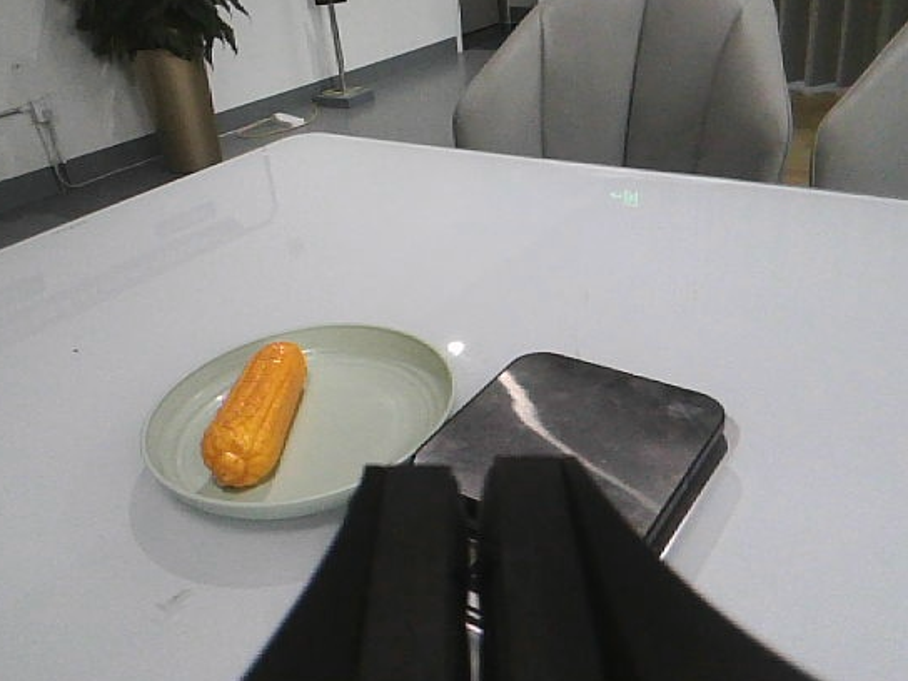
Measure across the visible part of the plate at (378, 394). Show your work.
True size: about 19.2 cm
Opposite edges: (146, 460), (450, 384)
Size in the image = sqrt((450 - 146)^2 + (460 - 384)^2) = 313 px
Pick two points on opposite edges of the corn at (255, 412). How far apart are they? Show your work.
True size: about 4.3 cm
Opposite edges: (227, 395), (287, 432)
Size in the image = sqrt((287 - 227)^2 + (432 - 395)^2) = 70 px
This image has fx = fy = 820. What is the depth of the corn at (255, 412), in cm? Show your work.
Depth = focal length * true size / size in the image = 820 * 4.3 / 70 = 50.4 cm
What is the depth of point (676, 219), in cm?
80.1
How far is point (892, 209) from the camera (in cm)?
77.2
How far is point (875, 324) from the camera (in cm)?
59.7
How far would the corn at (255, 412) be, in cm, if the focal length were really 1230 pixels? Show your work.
Depth = focal length * true size / size in the image = 1230 * 4.3 / 70 = 75.6 cm
